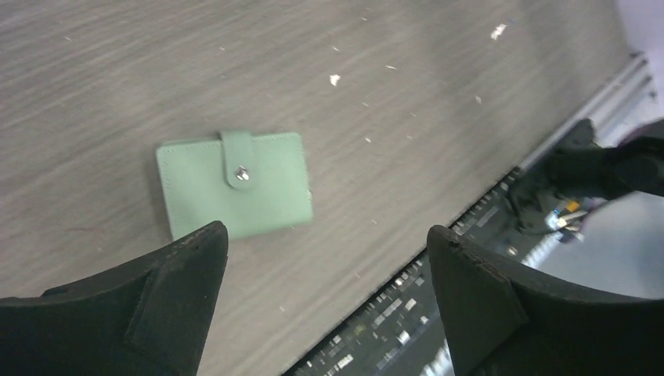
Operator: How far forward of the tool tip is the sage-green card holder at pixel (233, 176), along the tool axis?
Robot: 80 mm
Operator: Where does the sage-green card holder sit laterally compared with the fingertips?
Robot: 68 mm left
